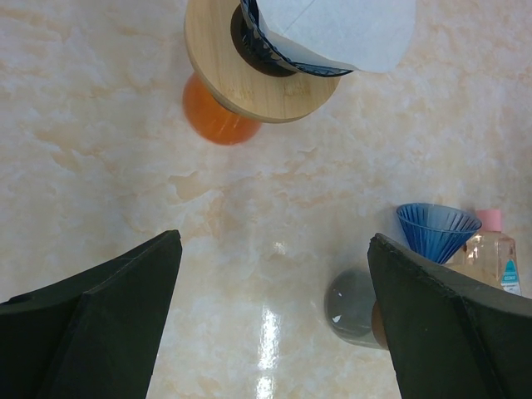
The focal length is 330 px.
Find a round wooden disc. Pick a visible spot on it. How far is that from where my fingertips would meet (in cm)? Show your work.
Where the fingertips would meet: pixel (272, 241), depth ≈ 14.9 cm
Round wooden disc: pixel (263, 97), depth ≈ 22.1 cm
Ahead = object depth − fingertip depth = 22.1 − 14.9 = 7.2 cm
Right of the fingertips ≈ -0.6 cm
Down from the fingertips ≈ -8.9 cm
Straight-line distance = √(ahead² + right² + down²) = √(7.2² + (-0.6)² + (-8.9)²) = 11.5 cm
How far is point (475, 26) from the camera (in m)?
0.531
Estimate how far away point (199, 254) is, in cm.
33.5
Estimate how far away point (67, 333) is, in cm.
7.0
